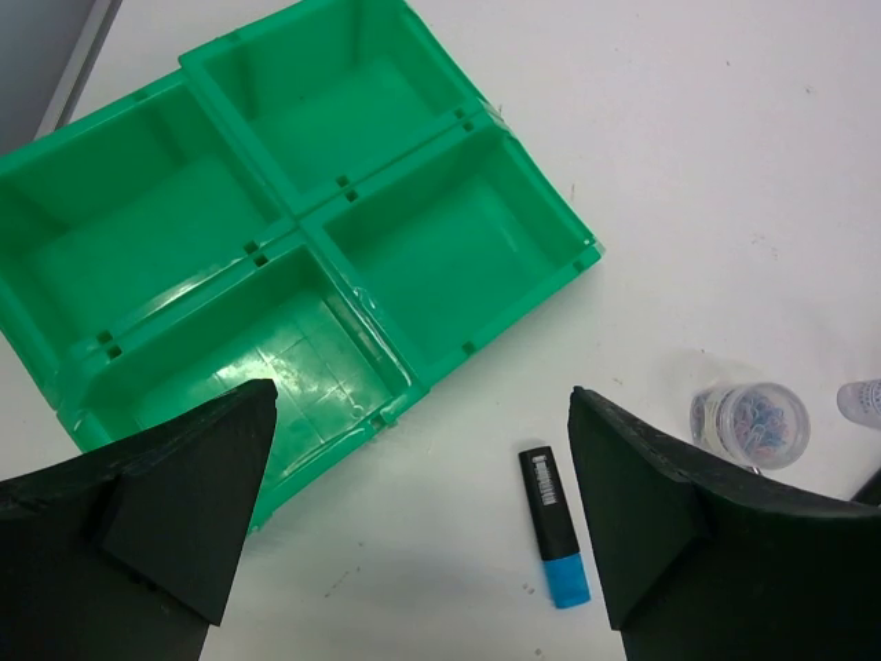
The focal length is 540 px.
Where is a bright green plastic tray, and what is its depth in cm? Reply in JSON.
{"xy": [344, 110], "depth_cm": 40.2}
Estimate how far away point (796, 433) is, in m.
0.362
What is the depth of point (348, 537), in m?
0.352
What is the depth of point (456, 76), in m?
0.380
